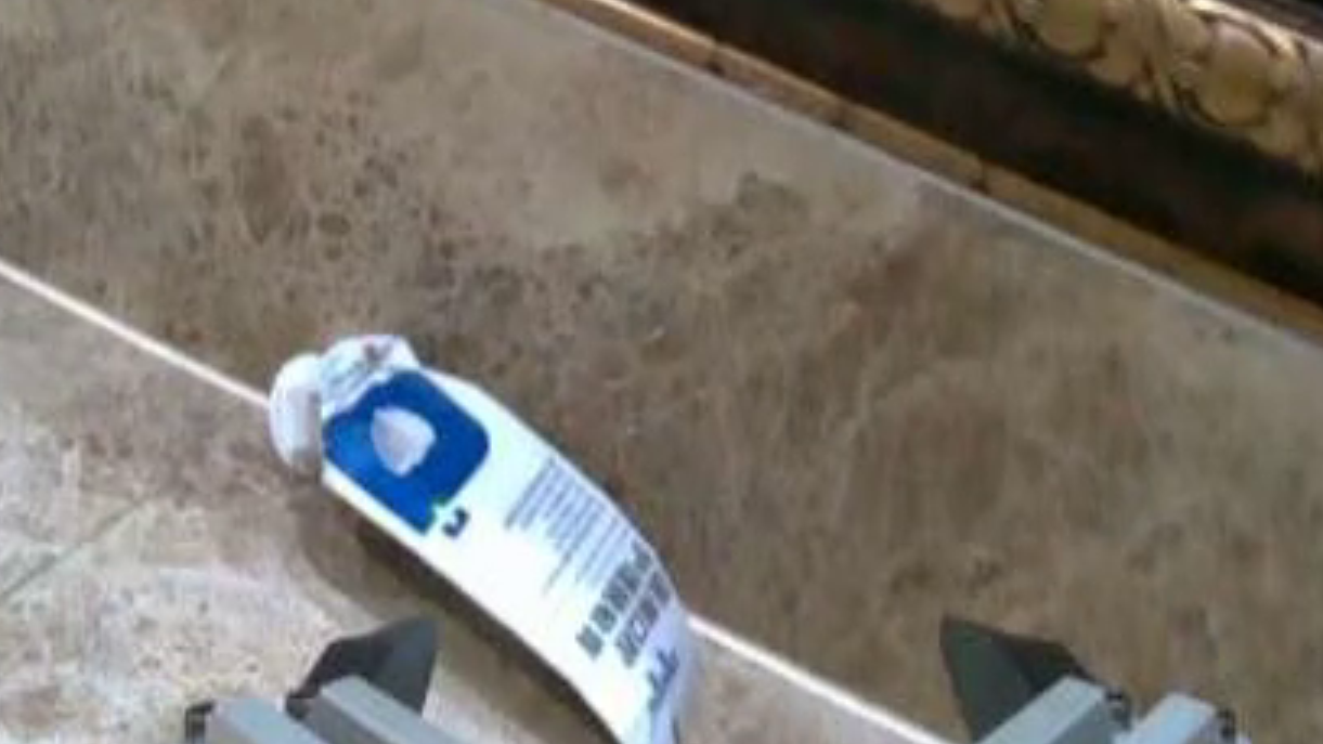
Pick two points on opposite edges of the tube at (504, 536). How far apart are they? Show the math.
True size ≈ 4.8 cm
Opposite edges: (457, 591), (571, 461)
Size in the image = sqrt((571 - 457)^2 + (591 - 461)^2) = 173 px
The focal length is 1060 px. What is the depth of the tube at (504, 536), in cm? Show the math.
Distance = focal length * true size / size in the image = 1060 * 4.8 / 173 = 29.4 cm
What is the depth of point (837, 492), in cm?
30.9
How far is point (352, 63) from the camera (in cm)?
31.4
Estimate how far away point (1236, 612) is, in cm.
28.9
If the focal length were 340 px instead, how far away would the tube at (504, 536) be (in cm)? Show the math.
Distance = focal length * true size / size in the image = 340 * 4.8 / 173 = 9.4 cm
